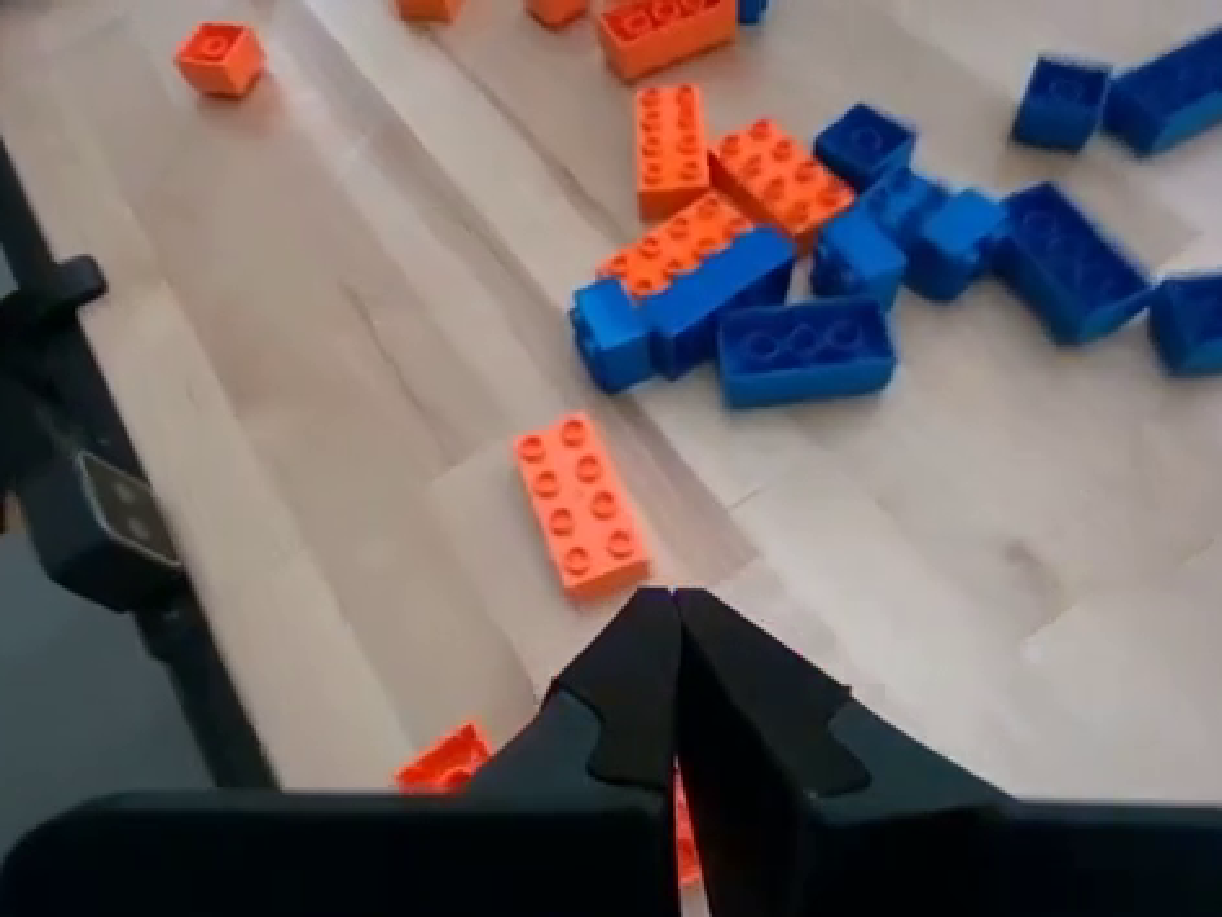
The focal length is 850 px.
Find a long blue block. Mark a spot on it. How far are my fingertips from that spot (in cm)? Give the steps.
Where the fingertips would meet: at (682, 613), depth ≈ 10.9 cm
Long blue block: at (1080, 283), depth ≈ 31.9 cm
Ahead = object depth − fingertip depth = 31.9 − 10.9 = 21.0 cm
Right of the fingertips ≈ 17.2 cm
Down from the fingertips ≈ -8.9 cm
Total distance = √(ahead² + right² + down²) = √(21.0² + 17.2² + (-8.9)²) = 28.6 cm
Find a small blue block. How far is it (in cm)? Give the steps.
Location: (1057, 117)
Edges: (1053, 148), (1068, 61)
Apparent size = √((1068 − 1053)² + (148 − 61)²) = 88 px
Actual size ≈ 3.8 cm
Depth = focal length × actual size / apparent size = 850 × 3.8 / 88 = 36.7 cm
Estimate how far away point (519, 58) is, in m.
0.441
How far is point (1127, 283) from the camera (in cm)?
31.7
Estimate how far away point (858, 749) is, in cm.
6.5
